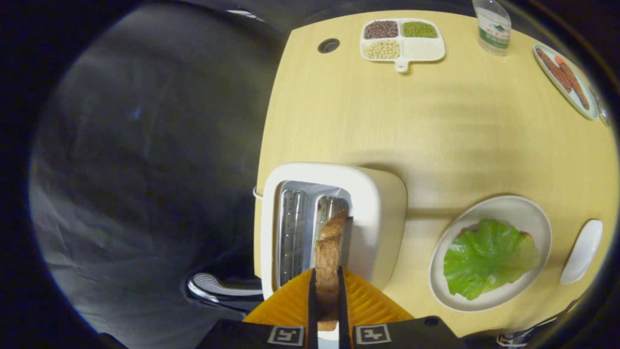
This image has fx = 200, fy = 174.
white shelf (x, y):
not in view
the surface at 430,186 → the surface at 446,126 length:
10.9 cm
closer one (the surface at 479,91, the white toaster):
the white toaster
